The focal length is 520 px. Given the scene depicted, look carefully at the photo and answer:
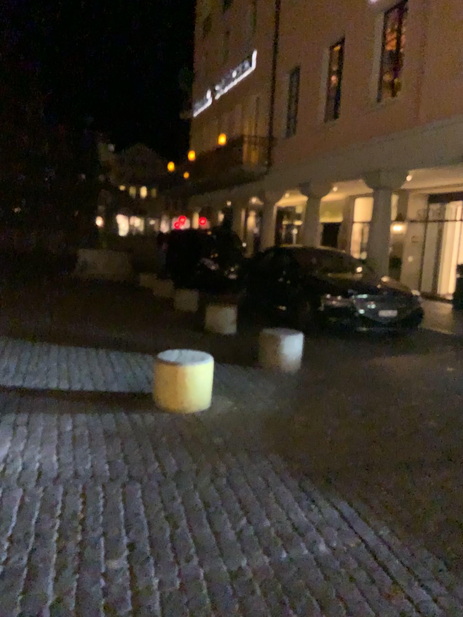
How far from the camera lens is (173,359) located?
4312mm

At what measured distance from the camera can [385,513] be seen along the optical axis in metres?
2.86

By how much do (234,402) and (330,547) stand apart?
2.17 metres

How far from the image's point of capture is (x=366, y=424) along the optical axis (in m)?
4.25

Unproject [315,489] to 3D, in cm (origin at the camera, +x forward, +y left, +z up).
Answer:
(309, -51, -112)

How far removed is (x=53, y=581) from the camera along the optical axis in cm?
212

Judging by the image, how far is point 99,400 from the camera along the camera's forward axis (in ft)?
14.4

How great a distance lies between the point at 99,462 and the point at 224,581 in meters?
1.34

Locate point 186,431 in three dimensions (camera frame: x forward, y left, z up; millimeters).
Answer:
(3877, 335, -969)

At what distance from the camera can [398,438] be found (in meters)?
3.98

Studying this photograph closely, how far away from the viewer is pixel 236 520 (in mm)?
2668

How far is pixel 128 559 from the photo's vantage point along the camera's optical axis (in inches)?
90.2

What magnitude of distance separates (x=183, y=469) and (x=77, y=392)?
167 centimetres

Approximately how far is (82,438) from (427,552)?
2.28 meters

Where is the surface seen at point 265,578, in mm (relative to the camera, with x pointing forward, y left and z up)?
(2209, -148, -1178)

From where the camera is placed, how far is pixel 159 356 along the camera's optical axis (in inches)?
171
